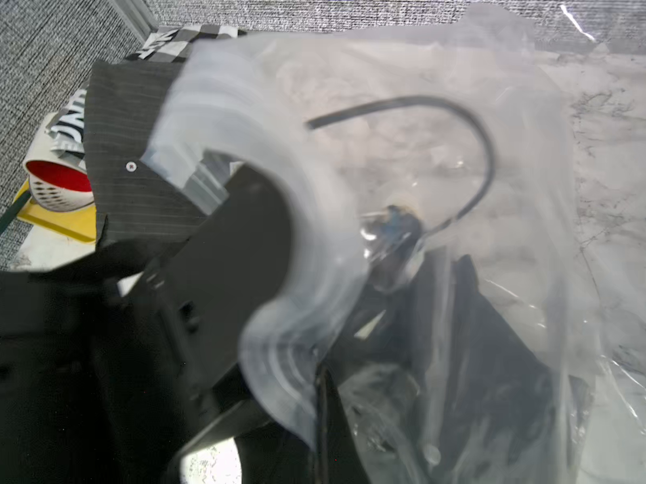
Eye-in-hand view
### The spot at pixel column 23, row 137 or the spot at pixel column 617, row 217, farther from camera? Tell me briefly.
The spot at pixel column 23, row 137 sits farther back.

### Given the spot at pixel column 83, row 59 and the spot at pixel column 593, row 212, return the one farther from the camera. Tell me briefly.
the spot at pixel column 83, row 59

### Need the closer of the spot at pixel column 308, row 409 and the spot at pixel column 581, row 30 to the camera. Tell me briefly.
the spot at pixel column 308, row 409

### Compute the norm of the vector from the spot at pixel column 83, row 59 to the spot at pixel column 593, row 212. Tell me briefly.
That's roughly 0.860 m.

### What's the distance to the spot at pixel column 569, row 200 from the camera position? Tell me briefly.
0.317 m.

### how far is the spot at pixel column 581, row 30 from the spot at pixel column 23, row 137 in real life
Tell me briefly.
Just about 0.907 m.

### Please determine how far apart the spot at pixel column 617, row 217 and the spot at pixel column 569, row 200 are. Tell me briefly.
Around 0.046 m.

